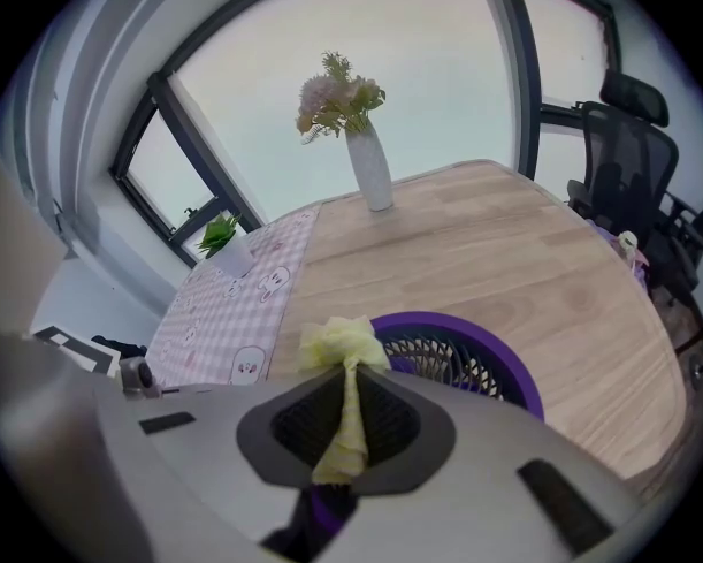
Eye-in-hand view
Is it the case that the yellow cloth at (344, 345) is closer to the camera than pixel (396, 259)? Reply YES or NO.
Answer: YES
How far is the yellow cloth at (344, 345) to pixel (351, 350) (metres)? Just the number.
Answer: 0.006
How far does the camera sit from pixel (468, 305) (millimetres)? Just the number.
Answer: 185
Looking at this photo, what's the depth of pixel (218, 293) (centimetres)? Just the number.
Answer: 43.4
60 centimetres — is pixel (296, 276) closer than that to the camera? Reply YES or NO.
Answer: YES
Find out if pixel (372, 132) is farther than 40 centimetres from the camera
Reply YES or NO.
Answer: NO
